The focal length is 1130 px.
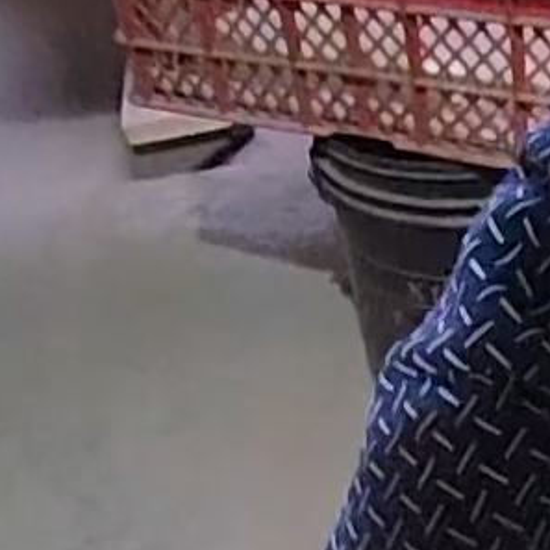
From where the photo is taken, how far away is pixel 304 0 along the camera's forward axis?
3.598 feet

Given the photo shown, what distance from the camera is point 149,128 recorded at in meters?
1.97

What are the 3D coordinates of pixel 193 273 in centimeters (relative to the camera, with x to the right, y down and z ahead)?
(-12.0, -0.1, 171.3)

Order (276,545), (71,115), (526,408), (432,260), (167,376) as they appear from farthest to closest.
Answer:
(71,115), (167,376), (276,545), (432,260), (526,408)

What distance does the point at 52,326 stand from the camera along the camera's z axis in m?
1.63

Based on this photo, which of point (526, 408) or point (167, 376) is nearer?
point (526, 408)

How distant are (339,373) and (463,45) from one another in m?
0.70

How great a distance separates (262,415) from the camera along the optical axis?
1.60m

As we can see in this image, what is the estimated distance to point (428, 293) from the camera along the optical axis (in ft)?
4.03

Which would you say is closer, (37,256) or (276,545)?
(276,545)

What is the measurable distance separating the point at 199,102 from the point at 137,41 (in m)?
0.09

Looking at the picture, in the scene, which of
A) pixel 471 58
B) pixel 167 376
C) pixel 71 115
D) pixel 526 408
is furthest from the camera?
pixel 71 115

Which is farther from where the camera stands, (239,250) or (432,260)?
(239,250)

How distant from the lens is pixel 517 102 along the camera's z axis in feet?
3.39

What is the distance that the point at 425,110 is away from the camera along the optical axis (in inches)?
42.96

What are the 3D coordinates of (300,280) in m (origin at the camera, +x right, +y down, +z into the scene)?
(0.039, 0.009, 1.682)

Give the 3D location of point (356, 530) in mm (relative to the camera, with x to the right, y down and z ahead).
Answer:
(23, 74, 320)

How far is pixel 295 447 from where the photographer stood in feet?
5.11

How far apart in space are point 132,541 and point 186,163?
2.969 ft

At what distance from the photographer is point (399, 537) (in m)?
0.30

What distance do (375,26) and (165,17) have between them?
243mm

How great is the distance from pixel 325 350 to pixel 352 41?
64.2cm

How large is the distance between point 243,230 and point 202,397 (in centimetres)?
30.3
